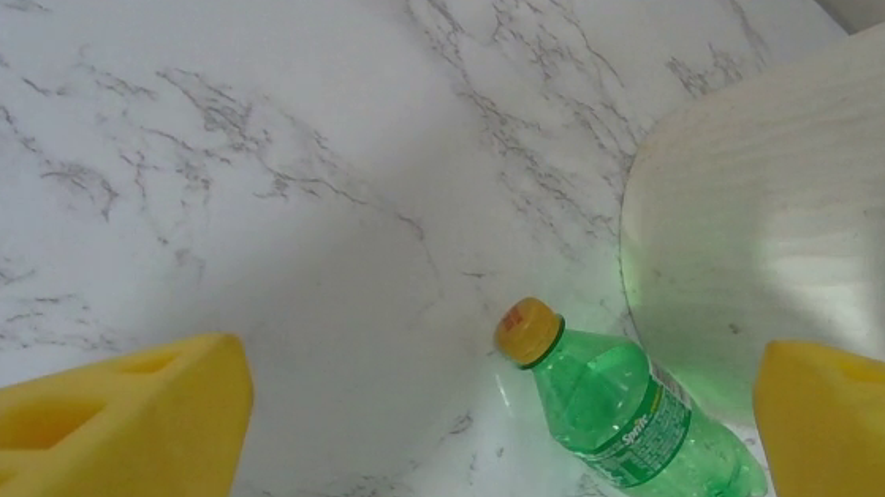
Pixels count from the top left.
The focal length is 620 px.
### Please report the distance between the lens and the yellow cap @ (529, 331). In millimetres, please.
287

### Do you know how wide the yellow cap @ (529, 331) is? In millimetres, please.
27

